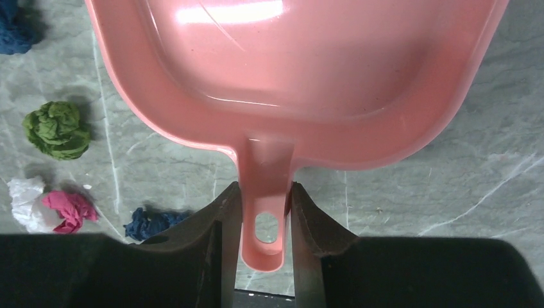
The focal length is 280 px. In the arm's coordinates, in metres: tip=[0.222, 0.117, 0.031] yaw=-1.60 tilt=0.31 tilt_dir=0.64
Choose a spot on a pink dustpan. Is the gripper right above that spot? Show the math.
Pink dustpan: pixel (289, 83)
Spot straight below the gripper: (266, 187)
Offset right in the picture ≈ 0.009 m
Offset up in the picture ≈ 0.051 m
Picture right, in the arm's axes = (cos(yaw), sin(yaw)) = (cos(-1.60), sin(-1.60)) = (-0.029, -1.000)
Picture up, in the arm's axes = (-sin(yaw), cos(yaw)) = (1.000, -0.029)
Move = offset right * picture right + offset up * picture up = 0.009 * (-0.029, -1.000) + 0.051 * (1.000, -0.029) = (0.051, -0.010) m
Target = tip + move = (0.222, 0.117) + (0.051, -0.010) = (0.273, 0.107) m
Distance to move = sqrt(0.051^2 + (-0.010)^2) = 0.052 m
Lined up (within 0.02 m)? 0.052 >= 0.02, so no
